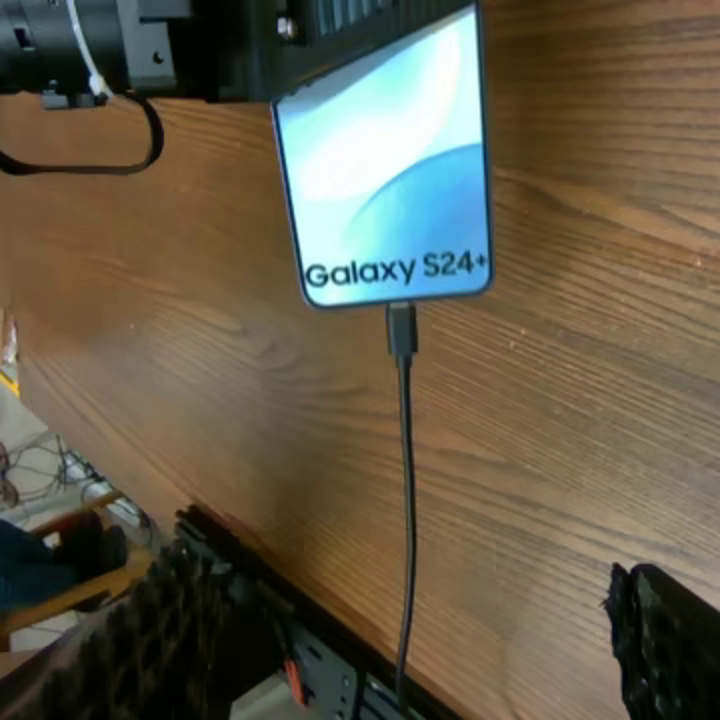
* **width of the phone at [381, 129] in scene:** 7 centimetres
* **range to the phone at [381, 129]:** 23 centimetres
